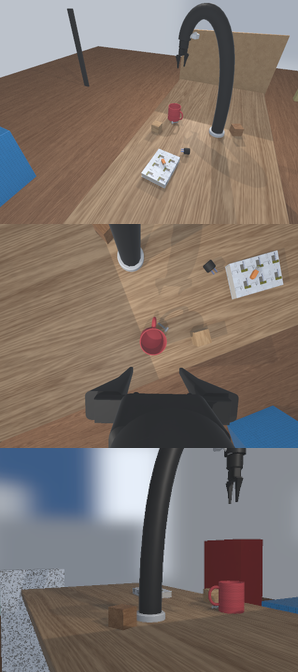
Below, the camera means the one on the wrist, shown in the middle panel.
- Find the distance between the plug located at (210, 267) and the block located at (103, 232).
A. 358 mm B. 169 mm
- A
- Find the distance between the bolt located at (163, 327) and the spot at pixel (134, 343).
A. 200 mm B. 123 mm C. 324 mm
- B
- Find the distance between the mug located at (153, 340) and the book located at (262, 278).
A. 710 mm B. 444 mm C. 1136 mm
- B
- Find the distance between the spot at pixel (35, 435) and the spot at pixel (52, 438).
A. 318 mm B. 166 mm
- B
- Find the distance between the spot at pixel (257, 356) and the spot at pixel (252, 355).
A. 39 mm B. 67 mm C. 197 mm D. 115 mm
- B
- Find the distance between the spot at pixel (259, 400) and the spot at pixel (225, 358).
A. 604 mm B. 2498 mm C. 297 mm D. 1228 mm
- A
